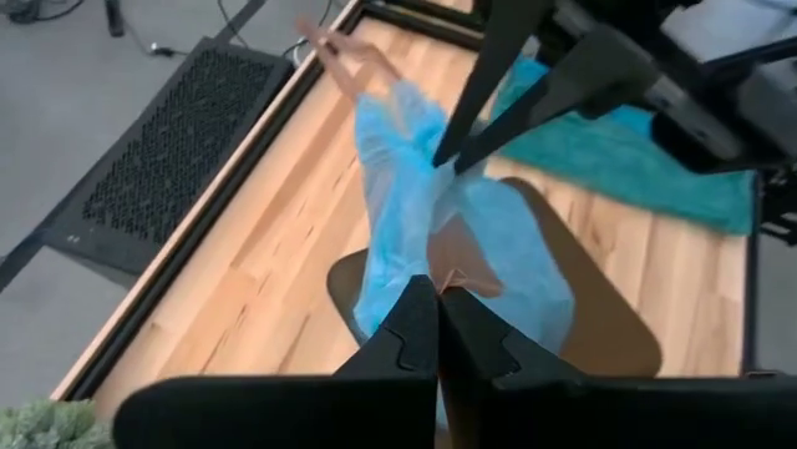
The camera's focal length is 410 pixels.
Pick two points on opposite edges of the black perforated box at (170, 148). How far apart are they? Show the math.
Actual span ≈ 58.3 cm
Endpoints: (87, 259), (246, 49)
Span in the image = √((246 − 87)² + (259 − 49)²) = 263 px
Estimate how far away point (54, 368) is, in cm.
115.2
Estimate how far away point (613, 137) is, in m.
0.650
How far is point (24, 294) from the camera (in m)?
1.238
